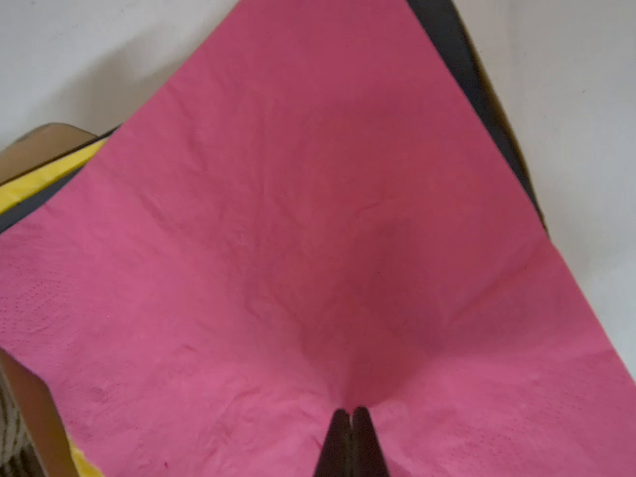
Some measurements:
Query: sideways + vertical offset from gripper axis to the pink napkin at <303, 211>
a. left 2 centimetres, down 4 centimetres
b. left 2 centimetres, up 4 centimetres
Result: b. left 2 centimetres, up 4 centimetres
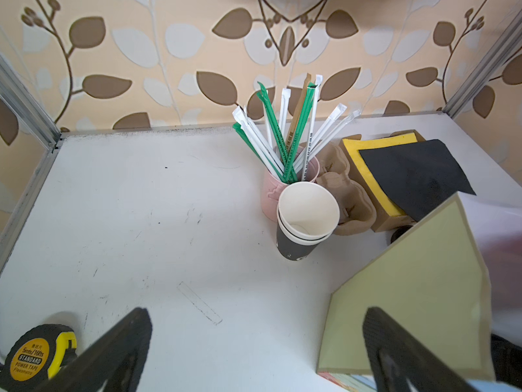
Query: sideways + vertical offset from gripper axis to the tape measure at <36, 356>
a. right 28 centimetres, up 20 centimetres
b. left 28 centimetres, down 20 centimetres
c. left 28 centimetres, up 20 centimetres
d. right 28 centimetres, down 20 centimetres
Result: b. left 28 centimetres, down 20 centimetres
